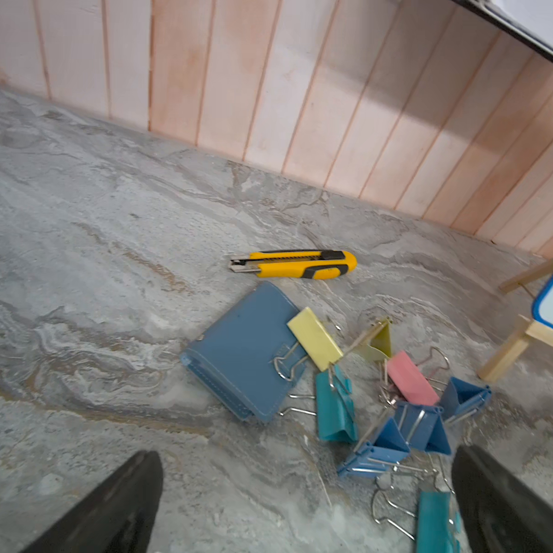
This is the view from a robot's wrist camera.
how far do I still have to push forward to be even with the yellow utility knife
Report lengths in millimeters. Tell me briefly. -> Approximately 241 mm.
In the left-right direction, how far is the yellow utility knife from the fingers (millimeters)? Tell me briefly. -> 10 mm to the left, approximately.
